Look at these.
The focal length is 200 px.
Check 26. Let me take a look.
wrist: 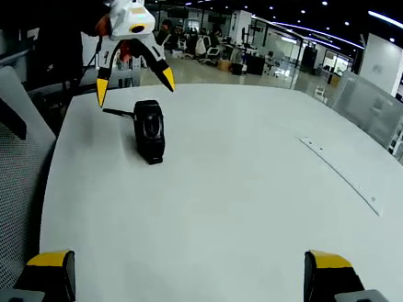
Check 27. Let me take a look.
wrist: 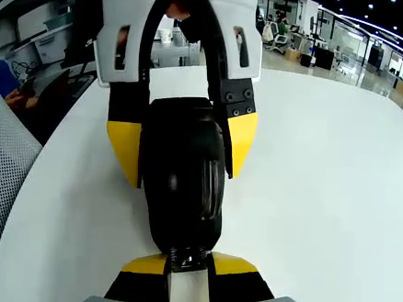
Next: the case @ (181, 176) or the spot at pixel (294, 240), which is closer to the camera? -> case @ (181, 176)
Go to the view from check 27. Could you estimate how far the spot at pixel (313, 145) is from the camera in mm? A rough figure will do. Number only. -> 228
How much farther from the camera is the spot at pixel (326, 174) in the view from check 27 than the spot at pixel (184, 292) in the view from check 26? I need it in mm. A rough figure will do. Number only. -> 28
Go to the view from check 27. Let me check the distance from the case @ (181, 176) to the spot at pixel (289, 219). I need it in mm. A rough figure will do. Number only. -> 111
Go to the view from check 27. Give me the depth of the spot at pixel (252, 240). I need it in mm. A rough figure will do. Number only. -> 134
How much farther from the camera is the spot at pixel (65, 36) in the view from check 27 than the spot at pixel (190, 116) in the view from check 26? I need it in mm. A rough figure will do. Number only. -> 352
